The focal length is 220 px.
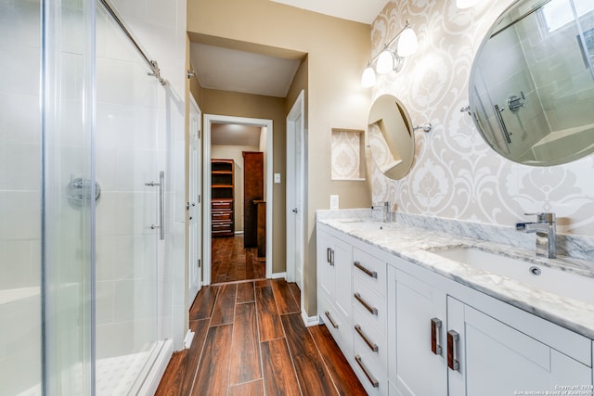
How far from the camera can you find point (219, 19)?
1623 mm

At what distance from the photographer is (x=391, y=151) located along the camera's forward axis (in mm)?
1691

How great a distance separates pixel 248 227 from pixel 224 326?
2.47 meters

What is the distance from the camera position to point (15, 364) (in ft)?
2.90

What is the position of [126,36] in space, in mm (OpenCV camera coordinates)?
(-943, -894, 1201)

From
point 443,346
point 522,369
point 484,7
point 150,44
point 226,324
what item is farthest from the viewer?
point 226,324

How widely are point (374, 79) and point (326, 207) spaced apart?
1.13 metres

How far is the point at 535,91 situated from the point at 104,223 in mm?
2160

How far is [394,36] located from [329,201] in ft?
4.47

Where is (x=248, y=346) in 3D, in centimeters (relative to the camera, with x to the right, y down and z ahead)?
(-35, 108, 157)

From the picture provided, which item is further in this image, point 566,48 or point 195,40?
point 195,40

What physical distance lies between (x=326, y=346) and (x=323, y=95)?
196 centimetres

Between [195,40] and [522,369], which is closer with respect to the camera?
[522,369]

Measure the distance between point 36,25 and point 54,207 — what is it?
750 mm

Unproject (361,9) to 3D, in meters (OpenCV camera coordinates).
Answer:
(0.54, -1.56, 1.80)

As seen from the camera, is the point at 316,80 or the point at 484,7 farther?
the point at 316,80

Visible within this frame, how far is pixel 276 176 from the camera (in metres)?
2.80

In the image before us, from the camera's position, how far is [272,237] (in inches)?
109

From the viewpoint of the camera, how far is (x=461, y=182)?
1.19m

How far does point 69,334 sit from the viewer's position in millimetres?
832

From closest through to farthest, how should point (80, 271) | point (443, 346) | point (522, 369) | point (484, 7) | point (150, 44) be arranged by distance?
1. point (522, 369)
2. point (443, 346)
3. point (80, 271)
4. point (484, 7)
5. point (150, 44)

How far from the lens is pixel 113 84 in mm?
1241

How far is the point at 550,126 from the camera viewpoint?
0.86 metres
